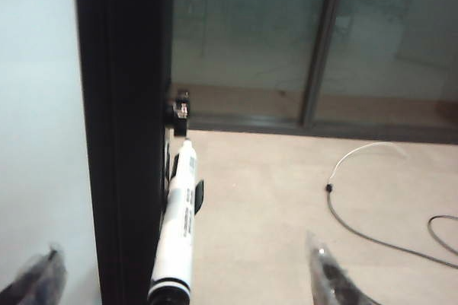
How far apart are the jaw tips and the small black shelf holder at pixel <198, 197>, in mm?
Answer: 93 mm
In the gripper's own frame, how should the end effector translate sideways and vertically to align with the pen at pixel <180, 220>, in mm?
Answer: 9 mm to the left, then 38 mm down
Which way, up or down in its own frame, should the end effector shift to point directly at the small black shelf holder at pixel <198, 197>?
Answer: down
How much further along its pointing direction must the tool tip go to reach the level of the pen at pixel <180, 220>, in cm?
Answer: 4.7 cm
